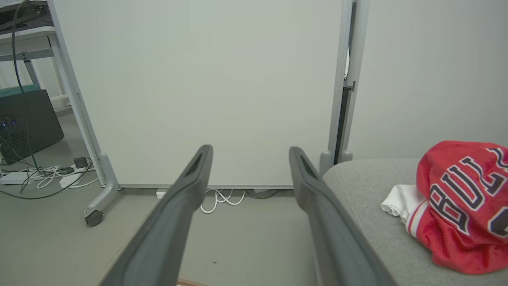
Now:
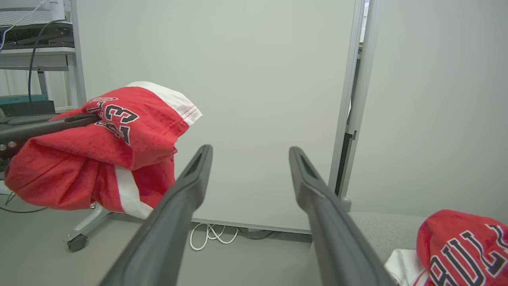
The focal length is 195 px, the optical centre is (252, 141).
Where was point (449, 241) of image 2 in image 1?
[449, 169]
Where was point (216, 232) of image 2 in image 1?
[224, 196]
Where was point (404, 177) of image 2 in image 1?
[405, 125]
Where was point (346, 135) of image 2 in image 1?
[345, 89]
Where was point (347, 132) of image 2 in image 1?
[345, 86]
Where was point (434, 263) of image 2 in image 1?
[433, 191]
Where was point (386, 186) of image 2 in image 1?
[387, 136]
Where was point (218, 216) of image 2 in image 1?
[224, 181]
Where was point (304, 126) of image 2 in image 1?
[301, 82]
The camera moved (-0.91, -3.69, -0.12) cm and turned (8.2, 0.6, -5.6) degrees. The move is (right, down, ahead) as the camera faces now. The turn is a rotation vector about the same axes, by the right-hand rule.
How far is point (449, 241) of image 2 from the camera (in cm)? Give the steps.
Same point in image 1: (449, 169)
Lens distortion: too large to triangulate
Estimated depth: about 24.6 cm
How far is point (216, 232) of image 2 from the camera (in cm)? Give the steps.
Same point in image 1: (224, 196)
Lens distortion: small
Corrected for the turn = (224, 196) rotated by (-8.2, -0.6, 5.6) degrees = (213, 224)
Shift in y = 224 - 232 = -8 px, too small to triangulate
Estimated depth: about 86.7 cm
